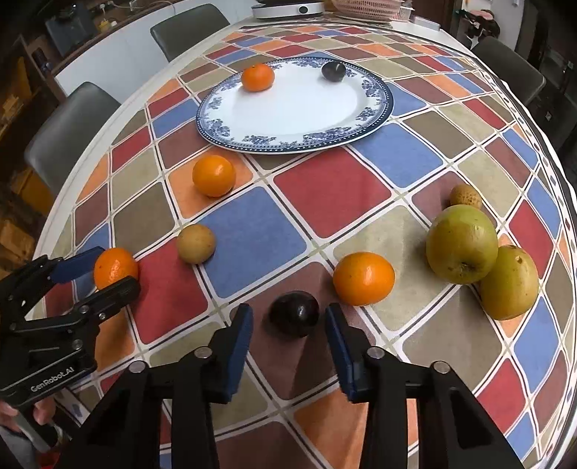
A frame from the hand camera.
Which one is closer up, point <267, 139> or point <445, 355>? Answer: Point <445, 355>
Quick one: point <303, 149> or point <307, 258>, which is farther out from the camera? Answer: Point <303, 149>
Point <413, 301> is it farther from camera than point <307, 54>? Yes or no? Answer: No
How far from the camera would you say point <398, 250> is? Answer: 14.2 centimeters
